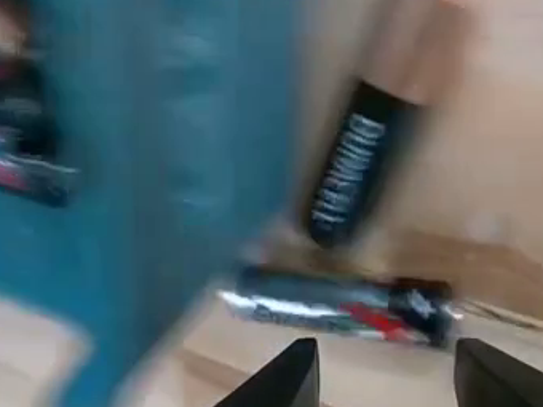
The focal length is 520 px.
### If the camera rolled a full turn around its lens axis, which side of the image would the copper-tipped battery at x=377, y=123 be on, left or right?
right

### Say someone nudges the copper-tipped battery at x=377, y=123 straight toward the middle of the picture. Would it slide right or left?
left

